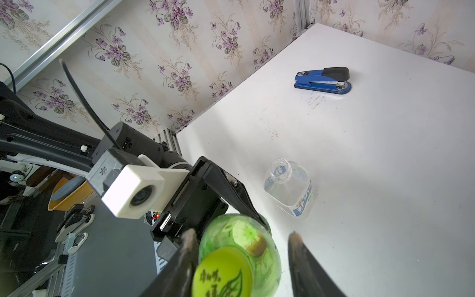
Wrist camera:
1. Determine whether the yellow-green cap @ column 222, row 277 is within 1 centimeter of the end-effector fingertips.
no
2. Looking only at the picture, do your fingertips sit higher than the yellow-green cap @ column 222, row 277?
yes
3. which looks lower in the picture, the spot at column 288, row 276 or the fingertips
the spot at column 288, row 276
